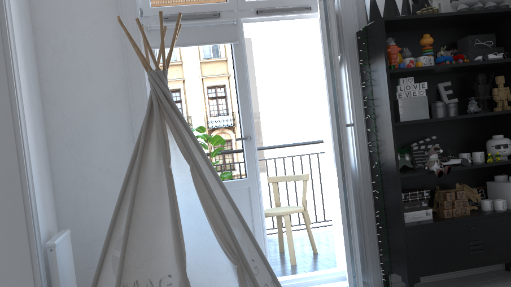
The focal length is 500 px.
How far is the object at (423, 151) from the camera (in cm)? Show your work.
Edge pixels: (424, 139), (424, 167)
Actual size: about 18.4 cm
Apparent size = 167 - 139 = 28 px
Distance from the camera = focal length * actual size / apparent size = 500 * 18.4 / 28 = 328.6 cm
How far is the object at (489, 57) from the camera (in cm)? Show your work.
Edge pixels: (474, 58), (508, 54)
Actual size: about 21.1 cm
Apparent size = sqrt((508 - 474)^2 + (58 - 54)^2) = 34 px
Distance from the camera = focal length * actual size / apparent size = 500 * 21.1 / 34 = 310.3 cm
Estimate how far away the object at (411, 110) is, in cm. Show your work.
Edge pixels: (393, 110), (428, 106)
Actual size: about 20.9 cm
Apparent size = sqrt((428 - 393)^2 + (110 - 106)^2) = 35 px
Distance from the camera = focal length * actual size / apparent size = 500 * 20.9 / 35 = 298.6 cm
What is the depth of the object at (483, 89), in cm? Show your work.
Edge pixels: (492, 72), (486, 112)
Actual size: about 25.8 cm
Apparent size = sqrt((492 - 486)^2 + (112 - 72)^2) = 40 px
Distance from the camera = focal length * actual size / apparent size = 500 * 25.8 / 40 = 322.5 cm
